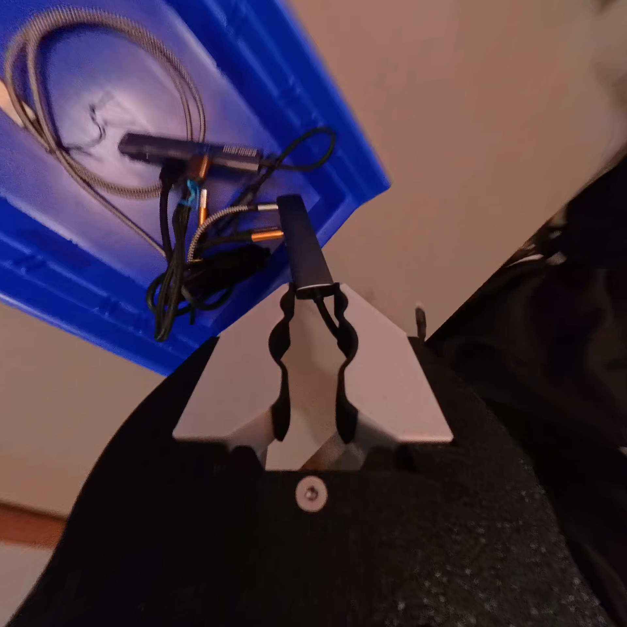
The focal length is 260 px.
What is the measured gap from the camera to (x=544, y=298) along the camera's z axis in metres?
0.479

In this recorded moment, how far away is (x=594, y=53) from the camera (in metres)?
0.358

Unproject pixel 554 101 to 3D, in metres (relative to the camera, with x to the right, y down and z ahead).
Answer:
(0.331, -0.291, 0.362)

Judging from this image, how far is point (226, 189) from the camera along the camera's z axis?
9.68 inches

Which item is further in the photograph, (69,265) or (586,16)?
(586,16)

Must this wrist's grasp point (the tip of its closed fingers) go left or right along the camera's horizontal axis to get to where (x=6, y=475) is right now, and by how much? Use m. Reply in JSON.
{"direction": "left", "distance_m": 0.300}

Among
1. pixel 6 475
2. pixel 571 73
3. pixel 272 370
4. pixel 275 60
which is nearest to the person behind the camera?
pixel 272 370

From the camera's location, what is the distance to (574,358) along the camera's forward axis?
1.320 feet

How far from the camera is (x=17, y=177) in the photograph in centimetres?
19.2

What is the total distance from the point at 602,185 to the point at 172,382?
77.7cm

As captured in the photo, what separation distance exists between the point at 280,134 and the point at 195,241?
12.5 centimetres

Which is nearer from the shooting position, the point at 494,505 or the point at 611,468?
the point at 494,505

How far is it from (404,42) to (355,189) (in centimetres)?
17.3

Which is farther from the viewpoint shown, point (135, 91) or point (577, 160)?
point (577, 160)

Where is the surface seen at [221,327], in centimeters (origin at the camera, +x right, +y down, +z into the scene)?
(-9.6, 1.5, 27.3)

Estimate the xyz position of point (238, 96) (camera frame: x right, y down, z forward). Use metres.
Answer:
(-0.064, -0.185, 0.224)

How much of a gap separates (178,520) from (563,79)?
59.1 centimetres

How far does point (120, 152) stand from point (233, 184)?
0.278 ft

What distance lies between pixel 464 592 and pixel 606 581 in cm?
46.7

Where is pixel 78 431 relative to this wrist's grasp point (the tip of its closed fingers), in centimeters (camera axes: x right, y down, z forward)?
(-24.1, 13.6, 11.8)

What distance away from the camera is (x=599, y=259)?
0.503m

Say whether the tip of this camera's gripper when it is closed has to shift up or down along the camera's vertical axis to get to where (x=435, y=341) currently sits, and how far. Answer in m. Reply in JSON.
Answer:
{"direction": "down", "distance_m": 0.069}

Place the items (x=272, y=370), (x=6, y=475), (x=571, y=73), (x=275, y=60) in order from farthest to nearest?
1. (x=571, y=73)
2. (x=6, y=475)
3. (x=275, y=60)
4. (x=272, y=370)

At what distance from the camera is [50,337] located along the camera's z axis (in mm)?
235

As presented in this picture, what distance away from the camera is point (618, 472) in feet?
1.049

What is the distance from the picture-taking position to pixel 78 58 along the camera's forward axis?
0.184 m

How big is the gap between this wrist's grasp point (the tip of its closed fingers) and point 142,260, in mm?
183
